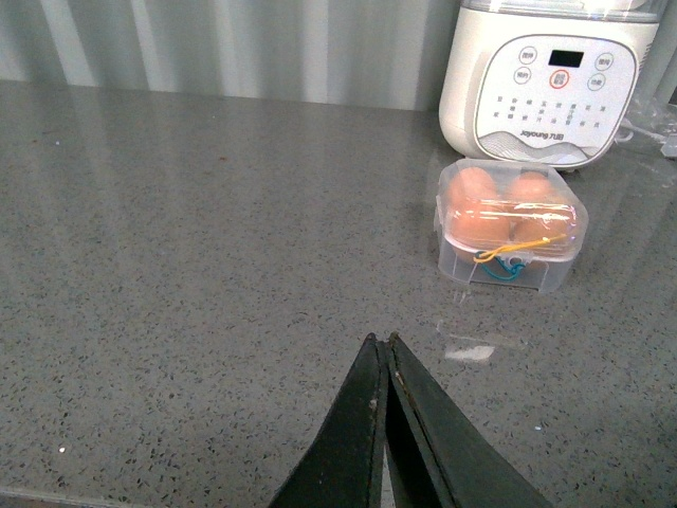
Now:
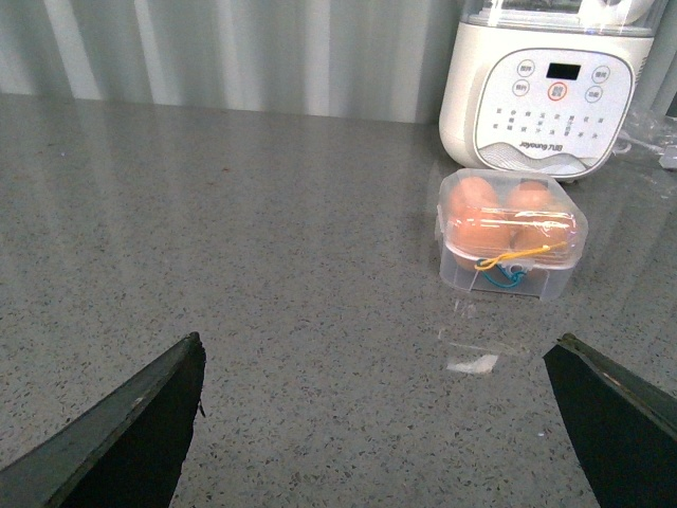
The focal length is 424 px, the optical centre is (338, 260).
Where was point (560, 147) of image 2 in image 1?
[561, 136]
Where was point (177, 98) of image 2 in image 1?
[173, 85]
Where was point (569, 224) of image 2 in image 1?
[569, 217]
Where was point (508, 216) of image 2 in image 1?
[507, 208]
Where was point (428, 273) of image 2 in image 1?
[427, 265]
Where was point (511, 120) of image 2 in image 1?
[512, 108]
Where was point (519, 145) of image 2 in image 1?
[520, 134]
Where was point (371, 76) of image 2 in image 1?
[370, 63]
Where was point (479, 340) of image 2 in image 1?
[477, 332]
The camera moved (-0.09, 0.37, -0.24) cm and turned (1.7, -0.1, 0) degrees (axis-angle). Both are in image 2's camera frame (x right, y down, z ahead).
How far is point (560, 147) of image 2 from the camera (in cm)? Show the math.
Match in image 1: (561, 136)
Lens distortion: small
With the camera's turn undone = (561, 136) rotated by (-1.7, 0.1, 0) degrees = (560, 149)
Shift in y = 149 - 147 = 2 px, too small to triangulate
Depth by eye ≈ 47.4 cm
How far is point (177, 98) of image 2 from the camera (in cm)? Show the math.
Match in image 1: (173, 85)
Lens distortion: small
With the camera's turn undone = (173, 85) rotated by (-1.7, 0.1, 0) degrees = (176, 100)
Shift in y = 100 - 98 = 2 px, too small to triangulate
Depth by eye ≈ 76.7 cm
